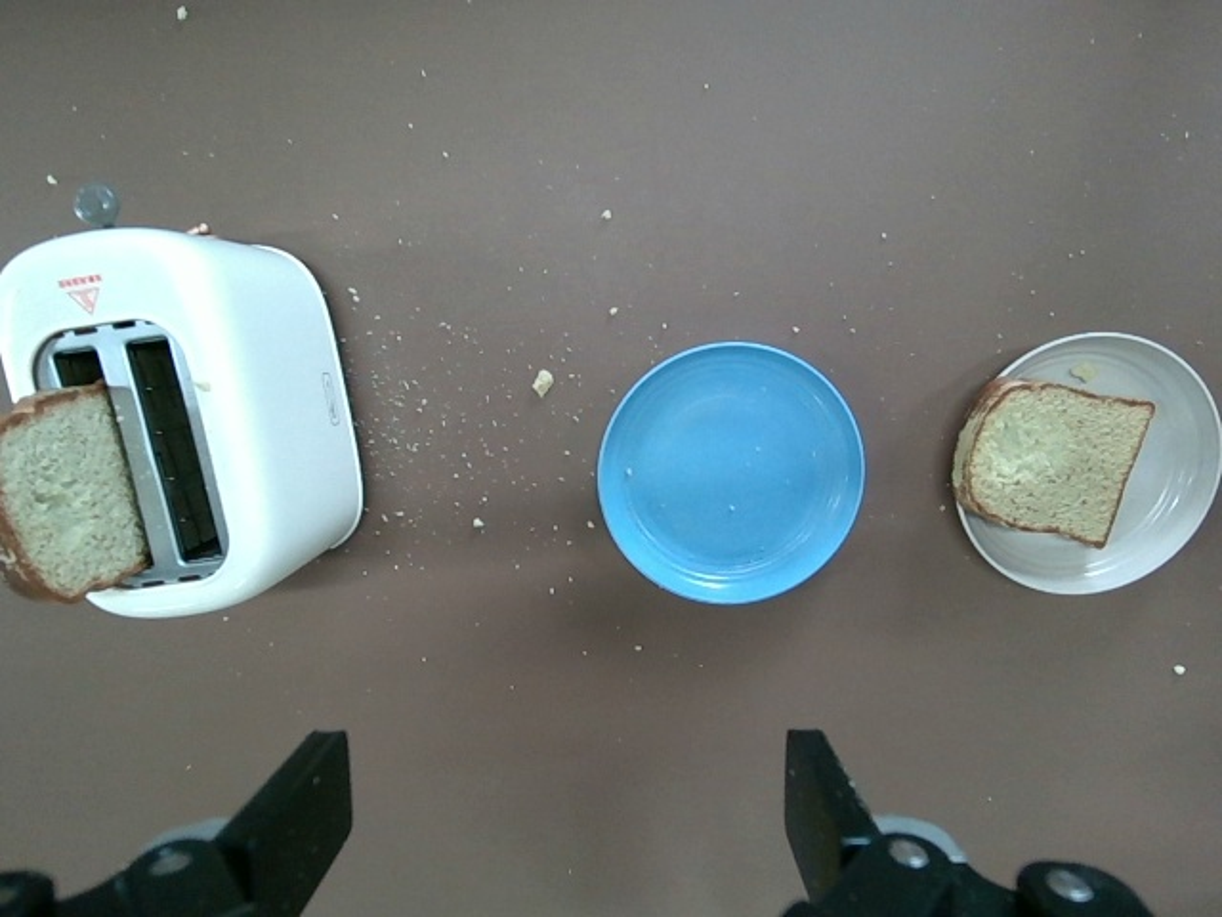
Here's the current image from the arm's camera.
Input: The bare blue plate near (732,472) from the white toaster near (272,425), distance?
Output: Approx. 0.320 metres
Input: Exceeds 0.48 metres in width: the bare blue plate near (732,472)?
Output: No
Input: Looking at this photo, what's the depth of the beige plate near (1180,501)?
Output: Approx. 0.553 metres
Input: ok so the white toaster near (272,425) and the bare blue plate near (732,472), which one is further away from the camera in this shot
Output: The bare blue plate
